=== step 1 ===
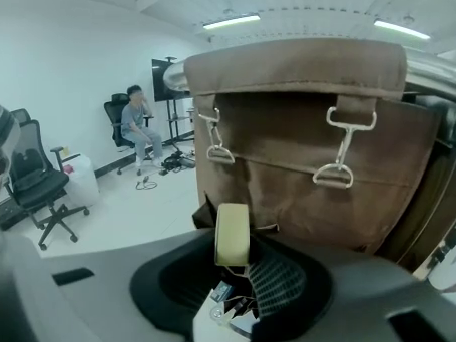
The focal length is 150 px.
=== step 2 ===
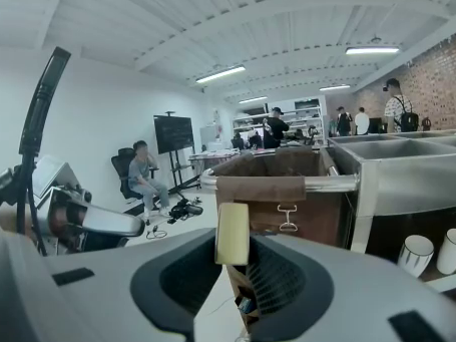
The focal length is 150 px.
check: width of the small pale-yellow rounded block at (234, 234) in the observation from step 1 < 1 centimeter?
no
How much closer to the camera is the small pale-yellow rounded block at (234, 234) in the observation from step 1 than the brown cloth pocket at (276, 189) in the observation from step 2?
13.6 centimeters
